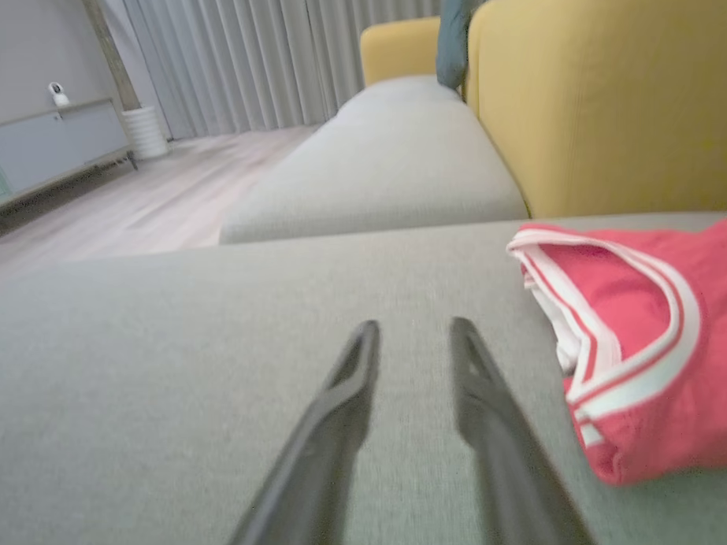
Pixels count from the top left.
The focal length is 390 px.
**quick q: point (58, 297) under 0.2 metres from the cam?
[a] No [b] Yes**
a

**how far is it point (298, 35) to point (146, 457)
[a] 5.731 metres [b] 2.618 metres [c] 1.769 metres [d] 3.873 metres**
d

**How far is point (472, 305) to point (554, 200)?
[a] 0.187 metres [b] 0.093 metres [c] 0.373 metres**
c

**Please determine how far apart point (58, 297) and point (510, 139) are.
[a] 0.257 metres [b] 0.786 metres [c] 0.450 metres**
b

